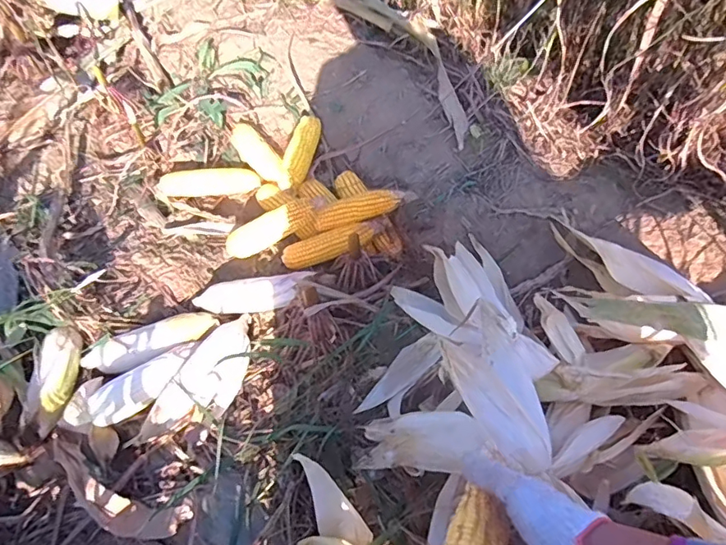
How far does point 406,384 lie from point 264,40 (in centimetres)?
90.7

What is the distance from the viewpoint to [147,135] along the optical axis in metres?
1.19

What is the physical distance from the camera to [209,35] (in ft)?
4.18

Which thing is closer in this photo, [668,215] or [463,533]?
[463,533]

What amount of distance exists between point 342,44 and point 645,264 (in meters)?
0.86

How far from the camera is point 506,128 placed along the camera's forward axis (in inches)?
40.72

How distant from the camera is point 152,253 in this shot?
0.99m

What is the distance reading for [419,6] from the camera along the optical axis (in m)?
1.29

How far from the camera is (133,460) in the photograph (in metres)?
0.79

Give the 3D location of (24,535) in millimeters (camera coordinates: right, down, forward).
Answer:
(-470, 365, 718)

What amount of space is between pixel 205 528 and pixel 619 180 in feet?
3.02

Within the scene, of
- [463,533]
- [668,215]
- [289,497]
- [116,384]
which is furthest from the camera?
[668,215]

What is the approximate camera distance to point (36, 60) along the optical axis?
127.4 cm

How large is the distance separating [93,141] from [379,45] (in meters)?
0.72

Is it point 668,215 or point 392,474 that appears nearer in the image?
point 392,474

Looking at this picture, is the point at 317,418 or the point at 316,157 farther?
the point at 316,157

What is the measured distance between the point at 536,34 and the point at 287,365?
42.38 inches

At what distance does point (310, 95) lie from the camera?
1135 millimetres

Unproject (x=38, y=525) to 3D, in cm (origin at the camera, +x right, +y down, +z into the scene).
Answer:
(-45.5, 35.5, 72.4)

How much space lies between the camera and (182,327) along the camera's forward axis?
0.88m

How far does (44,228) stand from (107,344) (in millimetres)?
332

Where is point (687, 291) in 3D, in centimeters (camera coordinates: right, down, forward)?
(48.3, 2.9, 76.9)

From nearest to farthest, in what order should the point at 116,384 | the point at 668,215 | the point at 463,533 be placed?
the point at 463,533, the point at 116,384, the point at 668,215
